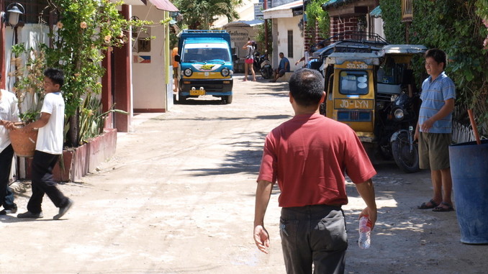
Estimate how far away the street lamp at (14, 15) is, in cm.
990.6
